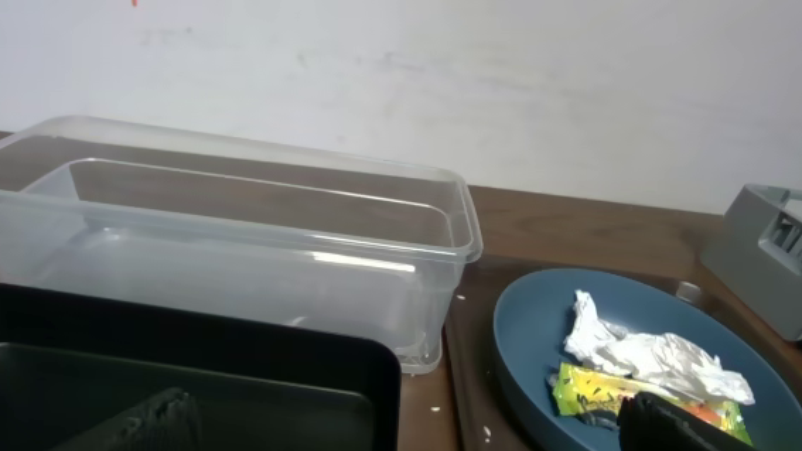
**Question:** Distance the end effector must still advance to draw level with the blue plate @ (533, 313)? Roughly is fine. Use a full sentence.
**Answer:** The remaining forward travel before the fingers are even with the blue plate @ (533, 313) is 24 centimetres.

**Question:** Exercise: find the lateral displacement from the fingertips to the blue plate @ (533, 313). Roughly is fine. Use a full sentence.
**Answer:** The lateral shift required before the jaws line up with the blue plate @ (533, 313) is 10 centimetres right.

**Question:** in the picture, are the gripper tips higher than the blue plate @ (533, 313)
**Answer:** No.

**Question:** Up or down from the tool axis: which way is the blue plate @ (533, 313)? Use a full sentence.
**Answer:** In gripper coordinates, pointing straight at the blue plate @ (533, 313) requires the gripper to move down.

